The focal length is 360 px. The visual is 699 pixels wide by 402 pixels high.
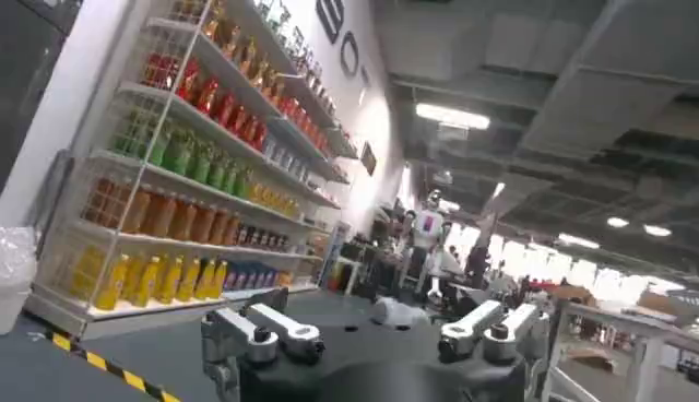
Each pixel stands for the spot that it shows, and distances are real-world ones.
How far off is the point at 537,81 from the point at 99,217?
513.7 cm

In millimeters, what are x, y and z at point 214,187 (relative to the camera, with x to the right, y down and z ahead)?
(-786, -117, 2038)

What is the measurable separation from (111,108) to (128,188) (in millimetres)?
329

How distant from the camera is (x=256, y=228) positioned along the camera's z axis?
9.913ft

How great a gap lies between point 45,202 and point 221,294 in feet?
4.505

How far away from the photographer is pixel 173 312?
1903 millimetres

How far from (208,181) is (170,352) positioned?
897 millimetres

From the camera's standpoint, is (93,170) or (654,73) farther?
(654,73)

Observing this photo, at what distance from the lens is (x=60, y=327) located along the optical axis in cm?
128.9

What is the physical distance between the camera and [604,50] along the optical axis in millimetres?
3123

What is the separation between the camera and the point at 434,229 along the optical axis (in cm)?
426.2

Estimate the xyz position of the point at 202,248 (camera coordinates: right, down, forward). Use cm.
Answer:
(-86.1, 22.9, 205.3)

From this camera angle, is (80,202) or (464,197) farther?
(464,197)

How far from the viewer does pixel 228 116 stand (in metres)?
1.921

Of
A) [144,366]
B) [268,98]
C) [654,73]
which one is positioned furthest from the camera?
[654,73]

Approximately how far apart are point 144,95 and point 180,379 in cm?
112.5

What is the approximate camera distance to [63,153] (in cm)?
135.4

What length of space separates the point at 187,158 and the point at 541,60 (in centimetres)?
412.3

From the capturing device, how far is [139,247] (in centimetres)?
167.5

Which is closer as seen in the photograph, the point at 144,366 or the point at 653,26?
the point at 144,366

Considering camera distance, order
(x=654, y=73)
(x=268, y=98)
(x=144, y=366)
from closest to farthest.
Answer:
1. (x=144, y=366)
2. (x=268, y=98)
3. (x=654, y=73)

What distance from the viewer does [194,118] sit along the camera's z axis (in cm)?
166.5

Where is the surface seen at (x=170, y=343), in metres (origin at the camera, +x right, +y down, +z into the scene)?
(-0.843, 0.623, 1.654)
